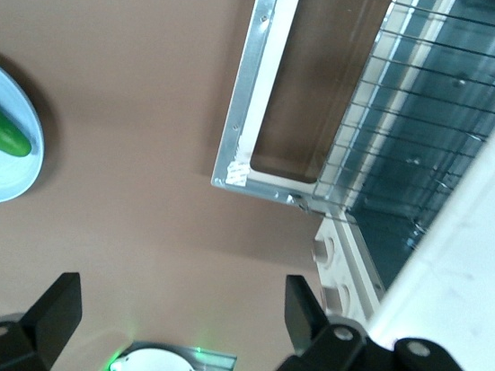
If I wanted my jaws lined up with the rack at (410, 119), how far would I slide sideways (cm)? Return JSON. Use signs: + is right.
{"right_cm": 22.4}

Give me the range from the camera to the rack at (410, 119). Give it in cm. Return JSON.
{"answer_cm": 37.3}

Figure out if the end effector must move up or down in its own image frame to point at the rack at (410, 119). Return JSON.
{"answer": "up"}

